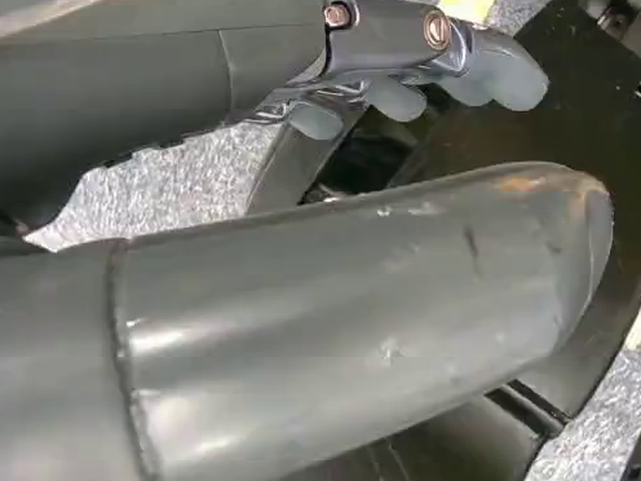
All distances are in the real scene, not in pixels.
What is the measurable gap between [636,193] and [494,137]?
0.064 m

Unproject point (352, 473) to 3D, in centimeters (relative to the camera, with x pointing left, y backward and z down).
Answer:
(-1.0, -17.3, 7.3)

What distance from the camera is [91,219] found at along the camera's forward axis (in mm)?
1479

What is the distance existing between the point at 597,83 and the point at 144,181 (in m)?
1.223

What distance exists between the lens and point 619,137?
0.737ft

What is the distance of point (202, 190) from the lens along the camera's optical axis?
1.286 meters

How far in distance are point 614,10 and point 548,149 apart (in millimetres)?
129

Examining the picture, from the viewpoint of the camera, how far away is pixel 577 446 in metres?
1.118

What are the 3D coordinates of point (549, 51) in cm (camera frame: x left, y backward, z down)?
(-10.4, -24.1, -8.7)

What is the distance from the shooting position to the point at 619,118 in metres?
0.229

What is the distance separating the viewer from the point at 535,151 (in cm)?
21.8

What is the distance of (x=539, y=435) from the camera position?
18.7cm

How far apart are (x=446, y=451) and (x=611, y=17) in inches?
9.77

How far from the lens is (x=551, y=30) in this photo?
24.6 cm

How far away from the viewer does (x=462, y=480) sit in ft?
0.578

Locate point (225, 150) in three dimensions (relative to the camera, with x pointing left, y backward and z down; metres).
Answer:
(0.190, -1.202, -0.186)
